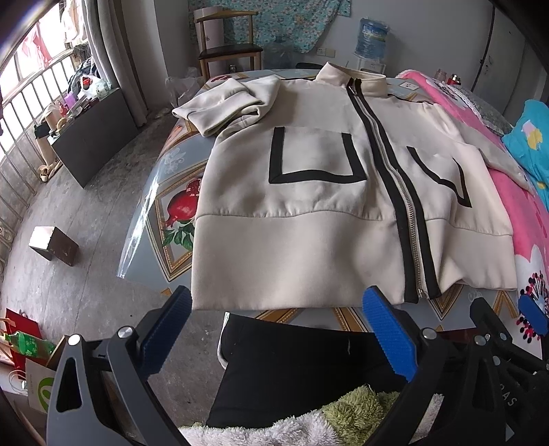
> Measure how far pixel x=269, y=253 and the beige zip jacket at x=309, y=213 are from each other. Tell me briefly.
About 0.052 meters apart.
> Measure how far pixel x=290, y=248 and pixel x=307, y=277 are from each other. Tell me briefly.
About 0.032 meters apart.
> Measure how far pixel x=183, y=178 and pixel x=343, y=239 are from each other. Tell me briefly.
About 0.205 meters apart.
